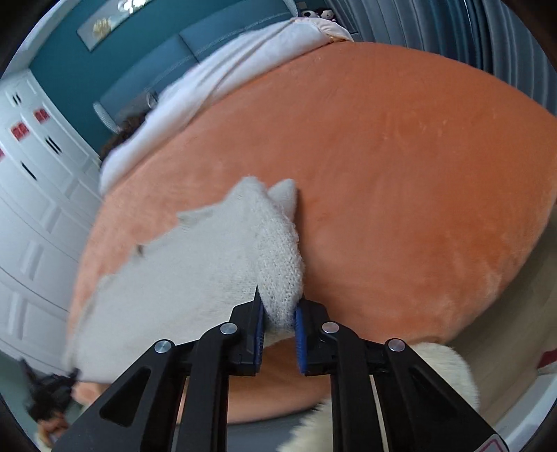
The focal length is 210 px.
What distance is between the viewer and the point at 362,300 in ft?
0.598

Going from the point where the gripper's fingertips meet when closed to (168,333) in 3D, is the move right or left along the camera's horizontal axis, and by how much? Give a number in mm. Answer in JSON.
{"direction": "left", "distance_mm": 143}

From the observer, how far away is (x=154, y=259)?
332 mm

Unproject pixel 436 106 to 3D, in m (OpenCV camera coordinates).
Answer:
(0.299, -0.243, 0.276)

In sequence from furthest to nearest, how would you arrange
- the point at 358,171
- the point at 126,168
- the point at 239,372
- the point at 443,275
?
the point at 126,168
the point at 358,171
the point at 443,275
the point at 239,372

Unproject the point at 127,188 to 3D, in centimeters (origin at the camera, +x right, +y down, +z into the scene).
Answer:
(-65.5, -19.6, 74.9)

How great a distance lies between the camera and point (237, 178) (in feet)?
1.236

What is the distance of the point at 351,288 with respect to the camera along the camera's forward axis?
193mm

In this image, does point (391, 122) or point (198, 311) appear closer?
point (198, 311)

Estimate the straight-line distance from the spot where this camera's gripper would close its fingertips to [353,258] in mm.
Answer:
109

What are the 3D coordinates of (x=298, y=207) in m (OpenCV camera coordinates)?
(0.024, -0.035, 0.277)

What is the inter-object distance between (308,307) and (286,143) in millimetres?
349

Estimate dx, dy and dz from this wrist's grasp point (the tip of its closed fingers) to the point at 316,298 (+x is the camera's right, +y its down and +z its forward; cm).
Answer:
(3.4, 2.6, 7.3)

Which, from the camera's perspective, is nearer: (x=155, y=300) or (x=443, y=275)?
(x=443, y=275)

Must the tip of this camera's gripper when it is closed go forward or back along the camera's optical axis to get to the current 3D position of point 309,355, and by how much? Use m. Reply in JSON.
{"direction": "back", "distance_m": 0.064}

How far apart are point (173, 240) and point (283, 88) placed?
1.948 ft

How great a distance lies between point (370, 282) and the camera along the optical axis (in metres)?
0.188

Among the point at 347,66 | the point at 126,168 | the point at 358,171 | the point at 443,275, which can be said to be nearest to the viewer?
the point at 443,275

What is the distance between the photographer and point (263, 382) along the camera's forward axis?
176 mm

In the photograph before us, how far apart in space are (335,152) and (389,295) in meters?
0.226

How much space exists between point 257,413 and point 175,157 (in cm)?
72.3

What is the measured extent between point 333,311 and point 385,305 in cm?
4.9

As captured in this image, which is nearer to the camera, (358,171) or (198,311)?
(198,311)

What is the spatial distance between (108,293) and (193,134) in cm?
62.0

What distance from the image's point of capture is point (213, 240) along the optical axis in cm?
28.7

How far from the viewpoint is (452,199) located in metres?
0.187

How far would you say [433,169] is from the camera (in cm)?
21.8
